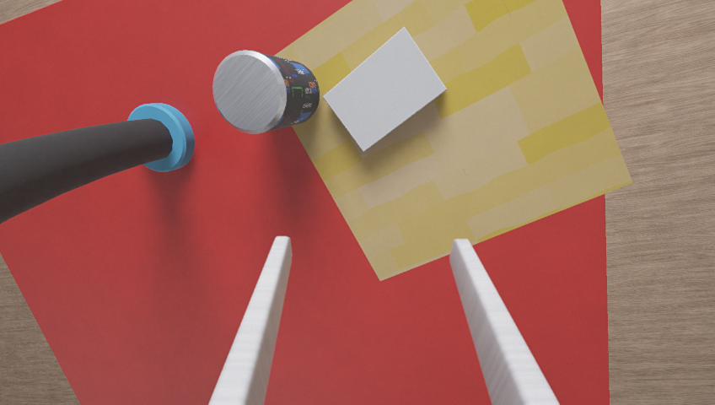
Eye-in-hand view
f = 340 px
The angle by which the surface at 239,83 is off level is 0°.
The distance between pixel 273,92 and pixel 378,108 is 5 inches.
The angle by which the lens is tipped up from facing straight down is 21°.
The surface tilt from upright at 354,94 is 90°.
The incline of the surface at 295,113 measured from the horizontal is 90°.
